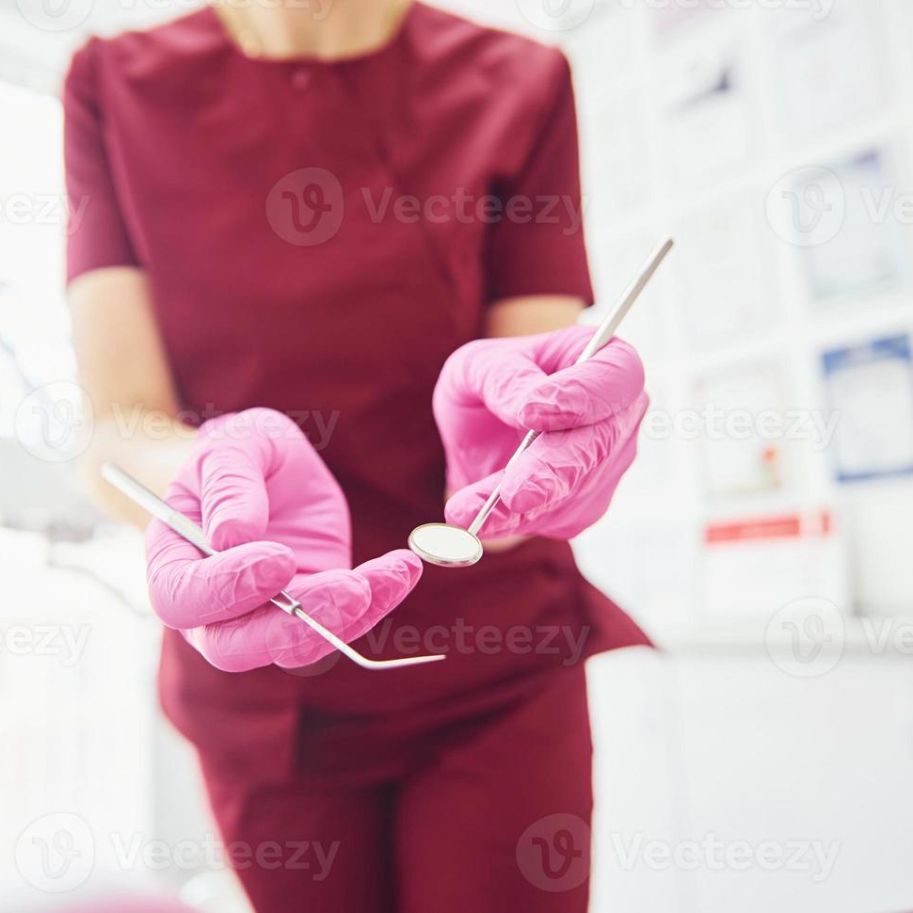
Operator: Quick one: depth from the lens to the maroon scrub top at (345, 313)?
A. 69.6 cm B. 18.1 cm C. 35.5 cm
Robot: A. 69.6 cm
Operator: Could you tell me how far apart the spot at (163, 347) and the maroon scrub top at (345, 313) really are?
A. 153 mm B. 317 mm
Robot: A. 153 mm
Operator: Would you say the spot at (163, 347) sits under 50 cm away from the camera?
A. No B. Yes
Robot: A. No
